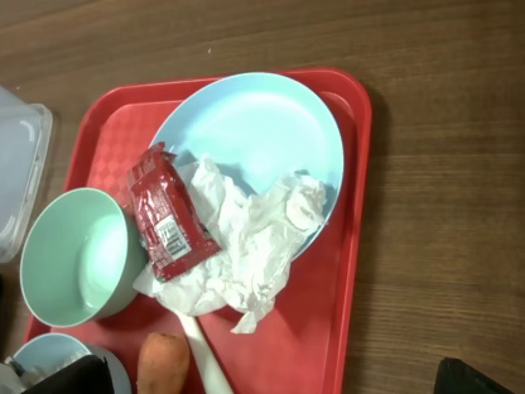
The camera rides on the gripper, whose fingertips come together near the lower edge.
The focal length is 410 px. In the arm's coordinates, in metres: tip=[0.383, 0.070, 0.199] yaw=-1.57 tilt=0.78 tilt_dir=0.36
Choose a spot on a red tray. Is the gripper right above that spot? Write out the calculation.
Red tray: at (283, 361)
Spot straight below the gripper: (371, 357)
Offset right in the picture ≈ -0.064 m
Offset up in the picture ≈ -0.004 m
Picture right, in the arm's axes = (cos(yaw), sin(yaw)) = (cos(-1.57), sin(-1.57)) = (0.001, -1.000)
Picture up, in the arm's axes = (-sin(yaw), cos(yaw)) = (1.000, 0.001)
Move = offset right · picture right + offset up · picture up = -0.064 · (0.001, -1.000) + (-0.004) · (1.000, 0.001) = (-0.004, 0.064) m
Target = tip + move = (0.383, 0.070) + (-0.004, 0.064) = (0.379, 0.134) m
Distance to move = √((-0.004)² + 0.064²) = 0.064 m
Lined up (within 0.02 m)? 0.064 ≥ 0.02, so no
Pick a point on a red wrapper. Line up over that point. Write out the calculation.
Red wrapper: at (179, 241)
Spot straight below the gripper: (371, 357)
Offset right in the picture ≈ -0.135 m
Offset up in the picture ≈ 0.085 m
Picture right, in the arm's axes = (cos(yaw), sin(yaw)) = (cos(-1.57), sin(-1.57)) = (0.001, -1.000)
Picture up, in the arm's axes = (-sin(yaw), cos(yaw)) = (1.000, 0.001)
Move = offset right · picture right + offset up · picture up = -0.135 · (0.001, -1.000) + 0.085 · (1.000, 0.001) = (0.085, 0.135) m
Target = tip + move = (0.383, 0.070) + (0.085, 0.135) = (0.468, 0.205) m
Distance to move = √(0.085² + 0.135²) = 0.160 m
Lined up already (within 0.02 m)? 0.160 ≥ 0.02, so no
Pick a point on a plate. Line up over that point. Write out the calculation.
Plate: at (255, 120)
Spot straight below the gripper: (371, 357)
Offset right in the picture ≈ -0.087 m
Offset up in the picture ≈ 0.199 m
Picture right, in the arm's axes = (cos(yaw), sin(yaw)) = (cos(-1.57), sin(-1.57)) = (0.001, -1.000)
Picture up, in the arm's axes = (-sin(yaw), cos(yaw)) = (1.000, 0.001)
Move = offset right · picture right + offset up · picture up = -0.087 · (0.001, -1.000) + 0.199 · (1.000, 0.001) = (0.199, 0.087) m
Target = tip + move = (0.383, 0.070) + (0.199, 0.087) = (0.582, 0.157) m
Distance to move = √(0.199² + 0.087²) = 0.217 m
Lined up already (within 0.02 m)? 0.217 ≥ 0.02, so no
